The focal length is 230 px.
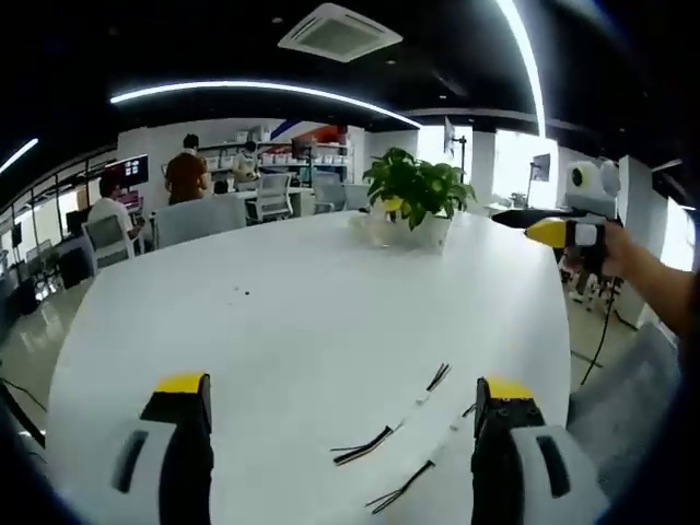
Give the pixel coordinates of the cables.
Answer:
(377,441)

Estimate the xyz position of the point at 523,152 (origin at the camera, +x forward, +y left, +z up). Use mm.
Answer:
(3668, -4147, 2823)

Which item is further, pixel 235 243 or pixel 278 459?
pixel 235 243

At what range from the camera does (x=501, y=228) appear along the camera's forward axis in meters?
1.267

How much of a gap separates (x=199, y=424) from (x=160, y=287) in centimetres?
58.1

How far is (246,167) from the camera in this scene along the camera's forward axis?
142.94 inches

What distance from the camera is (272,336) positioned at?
1.117ft

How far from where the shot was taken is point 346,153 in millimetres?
6315

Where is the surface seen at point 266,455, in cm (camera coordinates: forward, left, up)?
(16.4, 8.0, -18.1)

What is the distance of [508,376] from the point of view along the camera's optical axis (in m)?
0.249

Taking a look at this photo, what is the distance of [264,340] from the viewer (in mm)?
329

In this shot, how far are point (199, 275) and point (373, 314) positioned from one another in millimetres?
465

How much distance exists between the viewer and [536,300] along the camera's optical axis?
43.8 cm

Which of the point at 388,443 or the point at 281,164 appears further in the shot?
the point at 281,164

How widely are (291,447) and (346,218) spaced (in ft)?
3.622

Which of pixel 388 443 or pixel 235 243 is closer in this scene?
pixel 388 443

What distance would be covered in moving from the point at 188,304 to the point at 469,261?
30.47 inches

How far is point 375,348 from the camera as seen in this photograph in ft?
1.064
